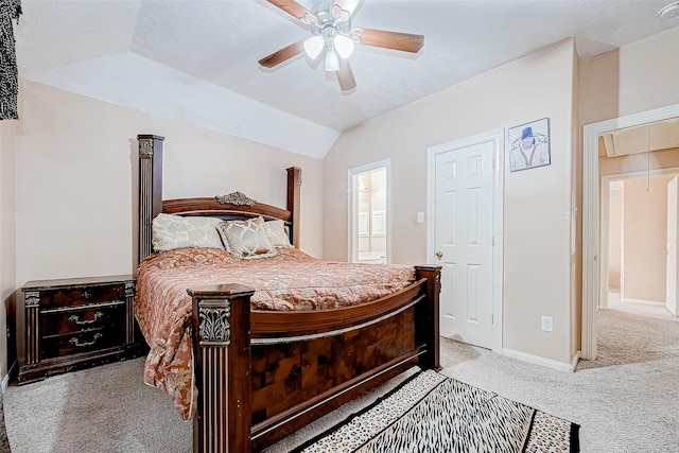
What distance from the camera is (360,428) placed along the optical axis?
170 centimetres

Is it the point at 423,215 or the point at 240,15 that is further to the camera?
the point at 423,215

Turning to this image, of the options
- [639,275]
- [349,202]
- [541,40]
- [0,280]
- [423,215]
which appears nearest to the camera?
[0,280]

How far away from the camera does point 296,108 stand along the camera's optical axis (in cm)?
393

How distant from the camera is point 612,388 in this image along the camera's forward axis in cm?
222

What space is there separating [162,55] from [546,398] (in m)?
4.05

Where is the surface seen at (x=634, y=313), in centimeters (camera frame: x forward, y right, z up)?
(462, 436, -128)

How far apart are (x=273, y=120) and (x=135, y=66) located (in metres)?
1.56

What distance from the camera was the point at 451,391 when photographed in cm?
210

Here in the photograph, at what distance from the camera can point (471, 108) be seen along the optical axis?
127 inches

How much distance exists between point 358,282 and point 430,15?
6.53 ft

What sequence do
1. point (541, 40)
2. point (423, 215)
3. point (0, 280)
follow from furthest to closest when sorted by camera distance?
point (423, 215)
point (541, 40)
point (0, 280)

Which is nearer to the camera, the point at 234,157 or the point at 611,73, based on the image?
the point at 611,73

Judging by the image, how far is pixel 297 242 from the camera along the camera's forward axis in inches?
171

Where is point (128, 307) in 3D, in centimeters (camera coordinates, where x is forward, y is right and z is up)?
(263, -177, -68)

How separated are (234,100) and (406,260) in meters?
2.75

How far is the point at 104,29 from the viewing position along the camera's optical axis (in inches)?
92.7

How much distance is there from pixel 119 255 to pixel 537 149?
3990 millimetres

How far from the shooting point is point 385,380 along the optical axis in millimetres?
2055

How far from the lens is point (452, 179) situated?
3.38 m

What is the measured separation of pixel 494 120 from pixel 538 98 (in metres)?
0.39

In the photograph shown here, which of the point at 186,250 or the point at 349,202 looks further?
the point at 349,202

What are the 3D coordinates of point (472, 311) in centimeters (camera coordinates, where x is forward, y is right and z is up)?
(318, 135, -86)
